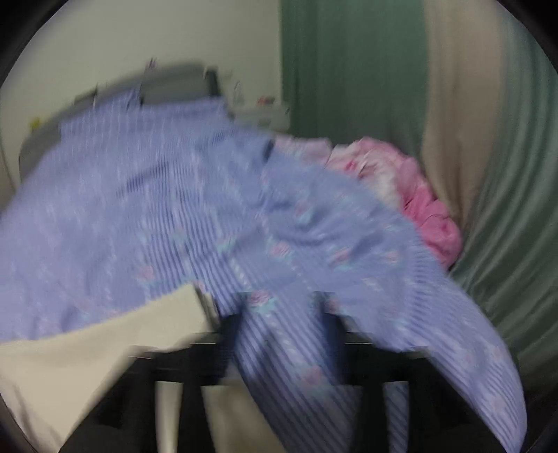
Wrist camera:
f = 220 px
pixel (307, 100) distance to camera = 128 cm
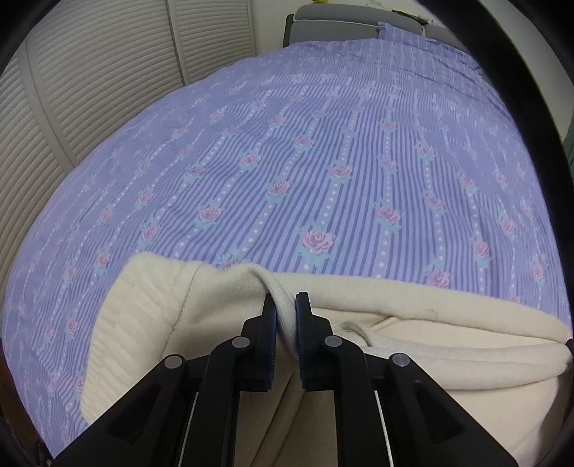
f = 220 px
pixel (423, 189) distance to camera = 18 cm
